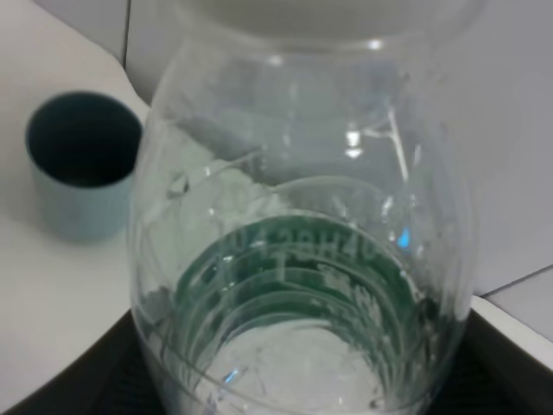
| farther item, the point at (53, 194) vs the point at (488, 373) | the point at (53, 194) |
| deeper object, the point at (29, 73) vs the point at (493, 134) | the point at (29, 73) |
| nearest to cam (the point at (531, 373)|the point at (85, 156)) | the point at (531, 373) |
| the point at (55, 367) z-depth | 8.6 cm |
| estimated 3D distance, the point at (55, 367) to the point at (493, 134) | 36.7 cm |
